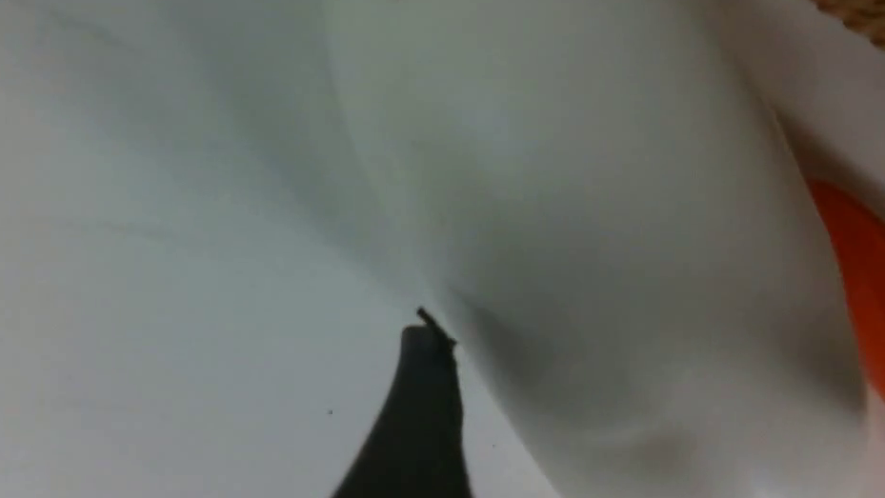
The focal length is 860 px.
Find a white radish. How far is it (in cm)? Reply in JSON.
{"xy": [556, 106], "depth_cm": 11.5}
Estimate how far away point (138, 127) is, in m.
0.148
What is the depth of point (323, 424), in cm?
15.3
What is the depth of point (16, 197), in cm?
14.3
